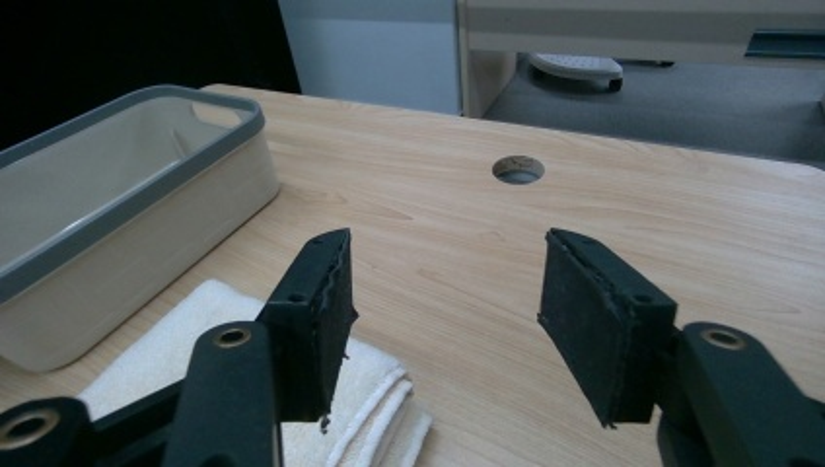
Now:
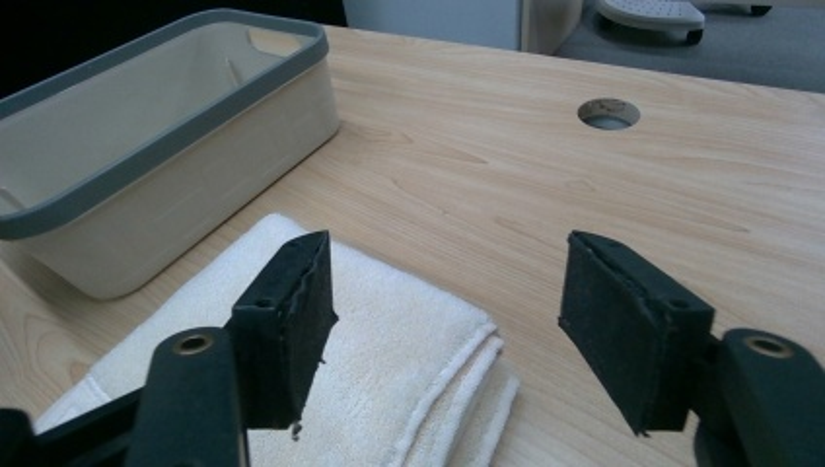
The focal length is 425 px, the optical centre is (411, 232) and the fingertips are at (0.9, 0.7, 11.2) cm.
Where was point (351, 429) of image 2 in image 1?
out of view
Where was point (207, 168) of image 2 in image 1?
[148, 238]
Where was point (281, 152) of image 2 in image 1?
[222, 218]
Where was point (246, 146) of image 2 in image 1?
[187, 216]
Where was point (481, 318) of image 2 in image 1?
[391, 365]
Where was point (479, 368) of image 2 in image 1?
[389, 410]
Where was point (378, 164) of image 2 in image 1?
[314, 224]
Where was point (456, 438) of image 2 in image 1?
out of view
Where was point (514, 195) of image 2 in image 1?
[435, 248]
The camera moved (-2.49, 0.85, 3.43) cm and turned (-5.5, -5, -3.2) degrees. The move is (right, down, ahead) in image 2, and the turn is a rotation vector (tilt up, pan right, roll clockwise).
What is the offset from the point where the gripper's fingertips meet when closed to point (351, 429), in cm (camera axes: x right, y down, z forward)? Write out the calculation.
Same point in image 1: out of view, so can't triangulate
Estimated depth ≈ 16.7 cm
Right of the camera = (x - centre x) × depth / focal length = (351 - 411) × 16.7 / 425 = -2.4 cm
Down from the camera = (y - centre y) × depth / focal length = (429 - 232) × 16.7 / 425 = 7.7 cm
Offset = (right, down, depth) - fingertips = (-2.4, 7.7, 16.7) - (0.9, 0.7, 11.2) = (-3.3, 7.0, 5.5) cm
Between the fingers? no
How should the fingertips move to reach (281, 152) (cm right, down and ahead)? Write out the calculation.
Same point in image 1: (222, 218)
Lens distortion: small
Without the rotation = (222, 218) rotated by (5.5, 5, 3.2) degrees = (266, 169)
Parallax in y = 169 - 152 = 17 px
Pixels from centre = 169 - 232 = -63 px
Depth = (focal length × move down - pixels from centre × move ahead) / parallax = (425 × 0.85 - (-63) × 3.43) / 17 = (361.25 - (-216.09)) / 17 = 577.34 / 17 = 34.0 cm
Right of the camera = (x - centre x) × depth / focal length = (281 - 411) × 34.0 / 425 = -10.4 cm
Down from the camera = (y - centre y) × depth / focal length = (152 - 232) × 34.0 / 425 = -6.4 cm
Offset = (right, down, depth) - fingertips = (-10.4, -6.4, 34.0) - (0.9, 0.7, 11.2) = (-11.3, -7.1, 22.8) cm
Between the fingers? no
